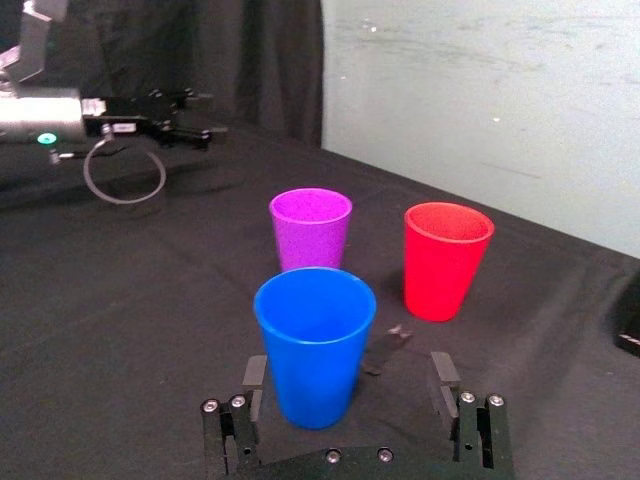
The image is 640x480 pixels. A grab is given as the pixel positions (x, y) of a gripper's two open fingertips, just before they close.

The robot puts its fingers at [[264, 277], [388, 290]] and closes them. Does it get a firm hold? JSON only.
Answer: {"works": false, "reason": "misses"}

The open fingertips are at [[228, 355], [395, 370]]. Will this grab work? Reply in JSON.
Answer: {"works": true}

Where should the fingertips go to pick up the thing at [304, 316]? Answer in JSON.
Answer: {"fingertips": [[239, 339], [389, 343]]}

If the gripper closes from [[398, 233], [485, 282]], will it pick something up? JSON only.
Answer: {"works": true}

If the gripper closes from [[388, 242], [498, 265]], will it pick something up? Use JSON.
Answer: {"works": true}

